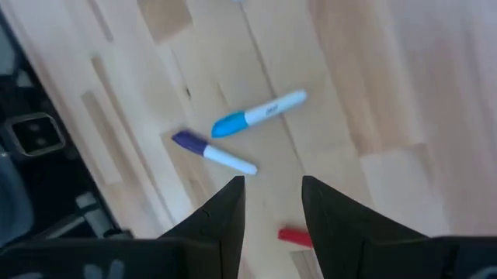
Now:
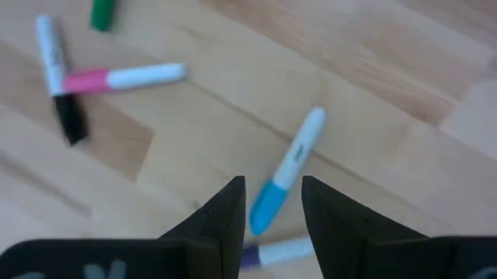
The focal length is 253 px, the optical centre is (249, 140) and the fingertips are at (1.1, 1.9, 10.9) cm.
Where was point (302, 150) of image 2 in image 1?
[275, 109]
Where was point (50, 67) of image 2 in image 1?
out of view
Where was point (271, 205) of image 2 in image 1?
[234, 126]
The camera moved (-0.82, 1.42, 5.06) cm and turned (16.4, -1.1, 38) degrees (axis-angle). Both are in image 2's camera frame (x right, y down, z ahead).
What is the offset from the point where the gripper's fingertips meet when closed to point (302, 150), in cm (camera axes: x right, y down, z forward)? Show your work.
In image 1: (275, 109)
Lens distortion: small
Corrected for the turn = (275, 109) rotated by (-16.4, 1.1, -38) degrees = (278, 166)
Parallax in x = 278 - 302 = -24 px
Pixels from centre = 278 - 249 = 29 px
Depth = (focal length × move right - pixels from centre × move ahead) / parallax = (253 × (-0.82) - 29 × 5.06) / (-24) = (-207.46 - 146.74) / (-24) = -354.2 / (-24) = 14.8 cm
Right of the camera = (x - centre x) × depth / focal length = (302 - 249) × 14.8 / 253 = 3.1 cm
Down from the camera = (y - centre y) × depth / focal length = (150 - 140) × 14.8 / 253 = 0.6 cm
From the fingertips = (right, down, depth) - fingertips = (3.1, 0.6, 14.8) - (1.1, 1.9, 10.9) = (2.0, -1.3, 3.9) cm
Would the fingertips close on that exact spot? no
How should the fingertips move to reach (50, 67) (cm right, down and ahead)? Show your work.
In image 1: out of view, so can't triangulate
Depth ≈ 16.9 cm
Right of the camera ≈ -13.5 cm
Down from the camera ≈ -4.9 cm
From the fingertips = (right, down, depth) - fingertips = (-13.5, -4.9, 16.9) - (1.1, 1.9, 10.9) = (-14.6, -6.8, 6.0) cm
Would the fingertips close on that exact spot? no
